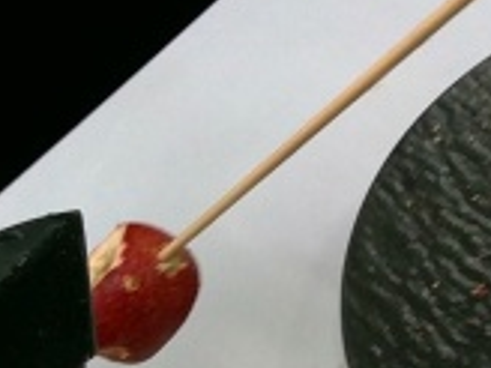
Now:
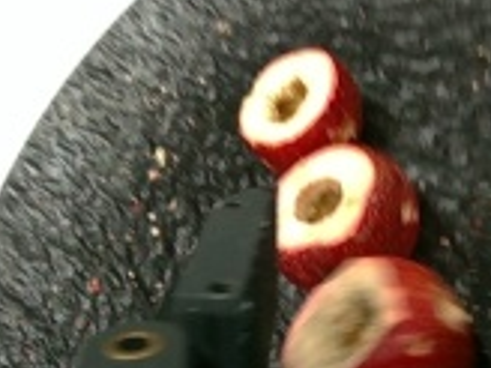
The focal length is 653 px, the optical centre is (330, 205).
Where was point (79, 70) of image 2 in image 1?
[447, 94]
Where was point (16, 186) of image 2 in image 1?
[385, 187]
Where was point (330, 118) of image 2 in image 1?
out of view
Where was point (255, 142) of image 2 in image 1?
out of view
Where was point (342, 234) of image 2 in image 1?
out of view
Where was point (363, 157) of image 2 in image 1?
out of view
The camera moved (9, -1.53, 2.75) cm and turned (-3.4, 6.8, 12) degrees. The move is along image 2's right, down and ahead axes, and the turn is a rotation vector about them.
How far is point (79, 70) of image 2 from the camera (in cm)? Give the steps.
Same point in image 1: (447, 94)
Lens distortion: small
Corrected for the turn = (447, 94) rotated by (3.4, -6.8, -12) degrees = (340, 42)
Shift in x = 340 − 79 = 261 px
Pixels from centre = 340 − 330 = 10 px
Depth = (focal length × move right − pixels from centre × move ahead) ÷ shift = (653 × 9 − 10 × 2.75) ÷ 261 = (5877 − 27.5) ÷ 261 = 5849.5 ÷ 261 = 22.4 cm
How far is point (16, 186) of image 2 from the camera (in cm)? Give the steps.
Same point in image 1: (385, 187)
Lens distortion: small
Corrected for the turn = (385, 187) rotated by (3.4, -6.8, -12) degrees = (299, 145)
Shift in x = 299 − 16 = 283 px
Pixels from centre = 299 − 330 = -31 px
Depth = (focal length × move right − pixels from centre × move ahead) ÷ shift = (653 × 9 − (-31) × 2.75) ÷ 283 = (5877 − (-85.25)) ÷ 283 = 5962.25 ÷ 283 = 21.1 cm
